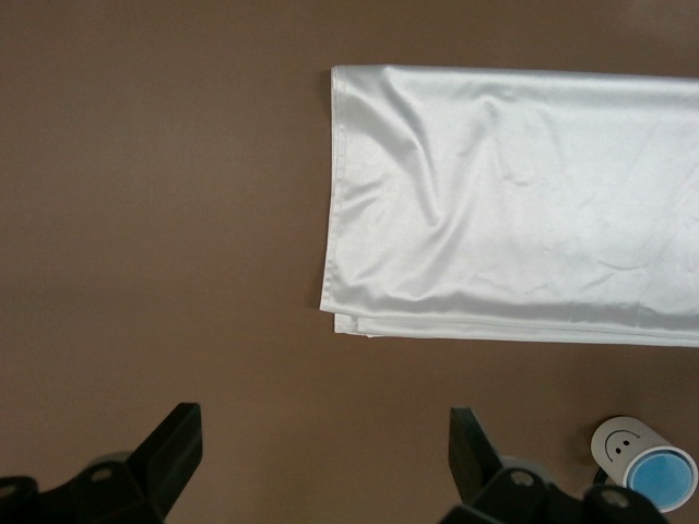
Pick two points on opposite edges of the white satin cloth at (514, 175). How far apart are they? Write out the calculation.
Physical size ~ 35.2 cm
Endpoints: (509, 340), (518, 71)
Size in the image = sqrt((518 - 509)**2 + (340 - 71)**2) = 269 px
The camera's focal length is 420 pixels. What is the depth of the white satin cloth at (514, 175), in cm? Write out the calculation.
Distance from the camera = focal length * physical size / size in the image = 420 * 35.2 / 269 = 55.0 cm
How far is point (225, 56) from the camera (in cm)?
52.9
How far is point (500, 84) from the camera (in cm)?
53.1
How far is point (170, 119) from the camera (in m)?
0.542
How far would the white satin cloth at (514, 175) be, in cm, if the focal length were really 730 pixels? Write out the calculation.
Distance from the camera = focal length * physical size / size in the image = 730 * 35.2 / 269 = 95.5 cm
